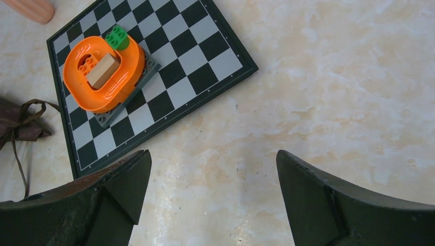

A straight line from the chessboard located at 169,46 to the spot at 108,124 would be 5.9 inches long.
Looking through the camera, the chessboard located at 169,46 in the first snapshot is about 13.2 inches away.
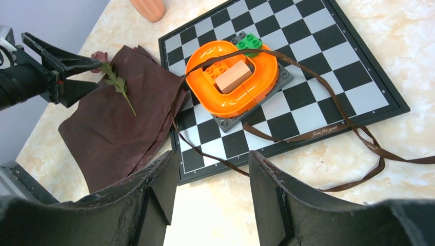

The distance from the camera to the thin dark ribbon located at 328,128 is 10.6 inches.
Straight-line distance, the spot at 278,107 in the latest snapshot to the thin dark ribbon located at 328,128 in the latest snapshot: 2.9 inches.
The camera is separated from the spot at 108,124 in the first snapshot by 13.2 inches.
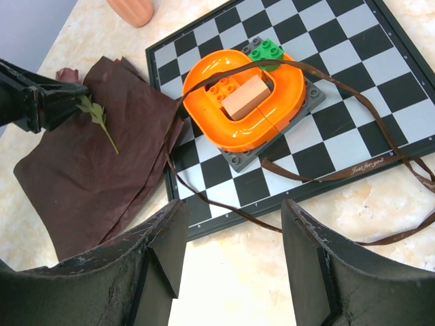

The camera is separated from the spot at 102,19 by 23.7 inches.
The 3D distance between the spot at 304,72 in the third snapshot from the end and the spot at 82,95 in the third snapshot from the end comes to 12.7 inches.
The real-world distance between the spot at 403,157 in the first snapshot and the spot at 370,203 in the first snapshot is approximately 8.6 inches.
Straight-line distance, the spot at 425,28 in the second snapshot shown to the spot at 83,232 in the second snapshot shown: 16.6 inches.
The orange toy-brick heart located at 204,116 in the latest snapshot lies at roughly 13.6 inches from the camera.
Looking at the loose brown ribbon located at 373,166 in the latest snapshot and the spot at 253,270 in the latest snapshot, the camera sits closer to the loose brown ribbon located at 373,166 in the latest snapshot.
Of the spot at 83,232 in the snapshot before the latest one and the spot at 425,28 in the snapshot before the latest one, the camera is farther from the spot at 425,28 in the snapshot before the latest one.
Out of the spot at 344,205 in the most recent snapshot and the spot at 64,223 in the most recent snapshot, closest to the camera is the spot at 344,205 in the most recent snapshot.
